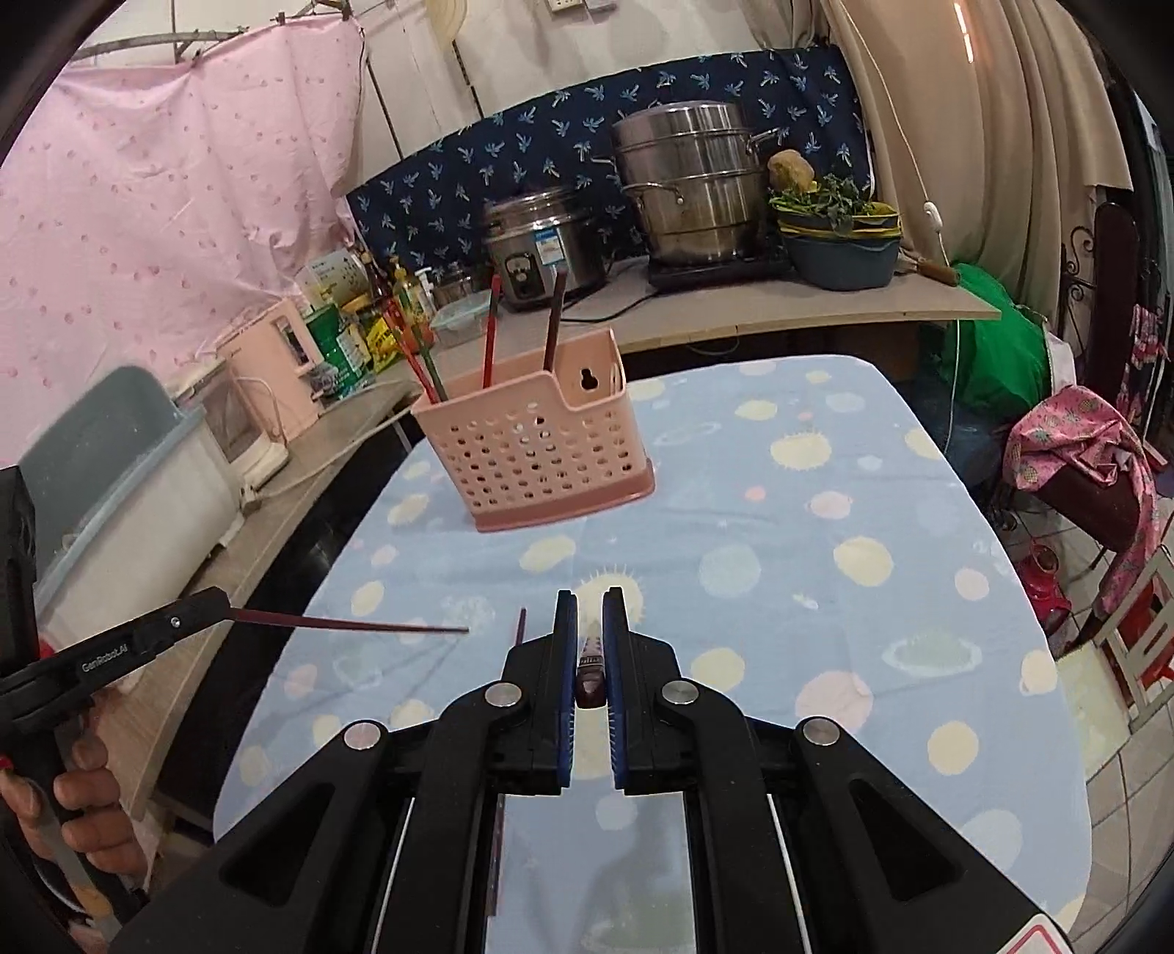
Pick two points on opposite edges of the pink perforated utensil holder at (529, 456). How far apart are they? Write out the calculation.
Real span ≈ 15.9 cm
Opposite edges: (508, 358), (559, 519)
Apparent span = sqrt((559 - 508)^2 + (519 - 358)^2) = 169 px
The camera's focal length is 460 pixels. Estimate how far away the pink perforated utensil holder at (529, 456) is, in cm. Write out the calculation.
Depth = focal length * real span / apparent span = 460 * 15.9 / 169 = 43.3 cm
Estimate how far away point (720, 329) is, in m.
0.622
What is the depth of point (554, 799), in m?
0.230
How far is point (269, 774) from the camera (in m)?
0.272
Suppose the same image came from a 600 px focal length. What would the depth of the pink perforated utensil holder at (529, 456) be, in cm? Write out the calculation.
Depth = focal length * real span / apparent span = 600 * 15.9 / 169 = 56.4 cm
